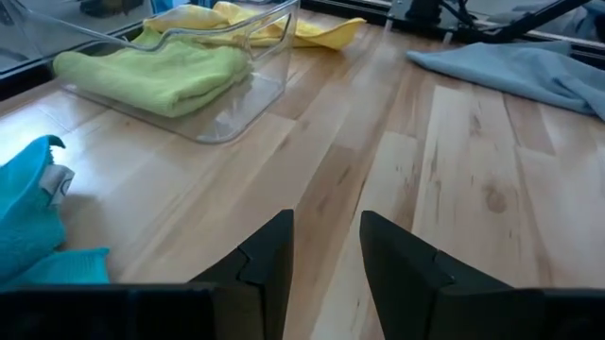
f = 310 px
Please report the distance between the lens and the point at (141,105).
(A) 0.30 meters (B) 0.59 meters
Answer:
(A)
Tell me the distance from the camera to the point at (550,52).
(A) 0.93 meters (B) 0.65 meters (C) 0.45 meters (D) 0.31 meters
Answer:
(C)
Which object has the greater depth, the point at (21,231) or the point at (30,124)?
(A) the point at (30,124) (B) the point at (21,231)
Answer:
(A)
Seen from the camera, which is farther off, the point at (177,62) or the point at (557,161)?
(A) the point at (177,62) (B) the point at (557,161)
Answer:
(A)
what depth is the point at (475,155) at
(A) 0.31 meters (B) 0.17 meters
Answer:
(A)
